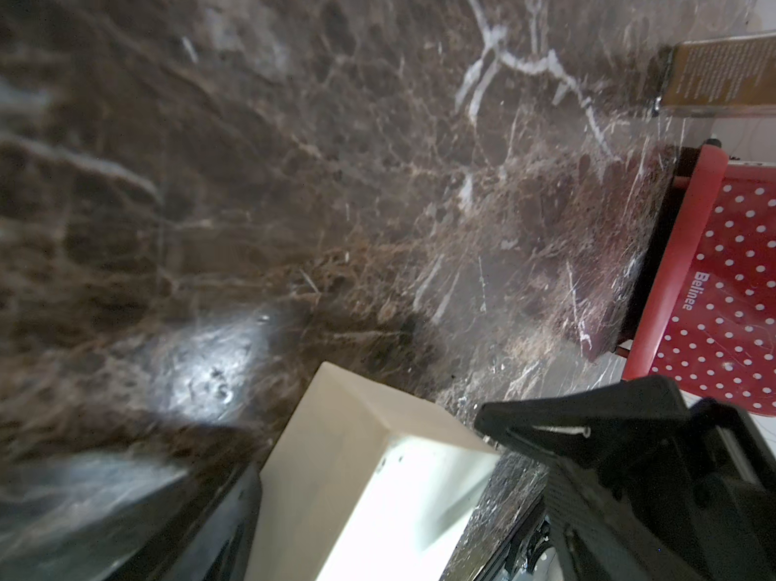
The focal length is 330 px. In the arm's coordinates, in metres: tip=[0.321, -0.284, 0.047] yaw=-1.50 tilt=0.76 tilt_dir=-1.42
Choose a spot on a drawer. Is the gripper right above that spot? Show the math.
Drawer: pixel (341, 436)
Where the gripper would land: (400, 478)
Gap right in the image ≈ -0.011 m
Gap up in the image ≈ 0.013 m
Image right, in the arm's axes = (cos(yaw), sin(yaw)) = (cos(-1.50), sin(-1.50)) = (0.071, -0.997)
Image up, in the arm's axes = (-sin(yaw), cos(yaw)) = (0.997, 0.071)
Move = gap right × image right + gap up × image up = -0.011 × (0.071, -0.997) + 0.013 × (0.997, 0.071) = (0.012, 0.012) m
New position = tip + move = (0.321, -0.284) + (0.012, 0.012) = (0.333, -0.272) m
Length of the move = √(0.012² + 0.012²) = 0.017 m
Lined up (within 0.02 m)? 0.017 < 0.02, so yes
